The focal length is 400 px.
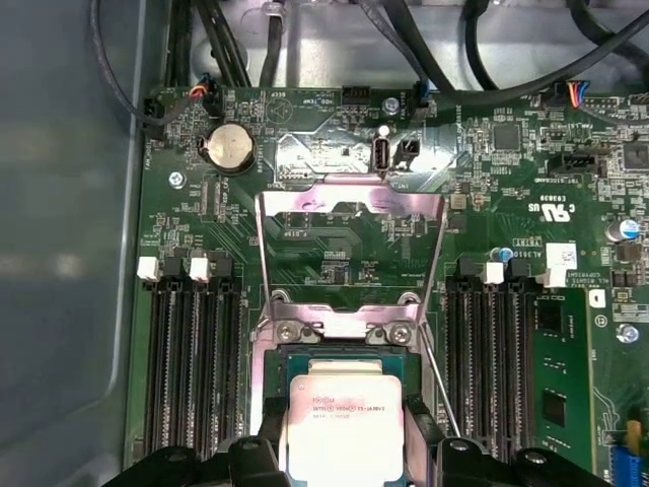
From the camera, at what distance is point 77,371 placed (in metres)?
0.139

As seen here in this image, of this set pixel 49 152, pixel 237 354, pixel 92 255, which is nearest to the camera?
pixel 49 152

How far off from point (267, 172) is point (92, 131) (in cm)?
6.9

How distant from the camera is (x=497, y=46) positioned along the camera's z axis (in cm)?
19.8

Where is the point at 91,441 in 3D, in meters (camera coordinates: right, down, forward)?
(-0.086, 0.072, 0.148)

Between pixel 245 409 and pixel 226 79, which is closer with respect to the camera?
pixel 245 409

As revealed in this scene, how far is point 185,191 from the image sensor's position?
17.8 cm

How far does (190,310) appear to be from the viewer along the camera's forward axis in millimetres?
168

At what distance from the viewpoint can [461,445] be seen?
10.8 centimetres

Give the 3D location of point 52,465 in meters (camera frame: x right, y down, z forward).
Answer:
(-0.086, 0.069, 0.127)

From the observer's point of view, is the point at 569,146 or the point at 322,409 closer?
the point at 322,409

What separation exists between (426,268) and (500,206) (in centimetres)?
4.4

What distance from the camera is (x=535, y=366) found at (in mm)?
160

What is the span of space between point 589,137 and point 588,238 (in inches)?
1.82

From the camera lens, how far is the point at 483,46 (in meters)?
0.198

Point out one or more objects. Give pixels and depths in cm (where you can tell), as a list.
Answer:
- thin wire locking lever [438,376]
- cpu cover [350,198]: 12.7 cm

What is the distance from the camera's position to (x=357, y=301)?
0.172 metres

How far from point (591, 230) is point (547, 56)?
9.1cm
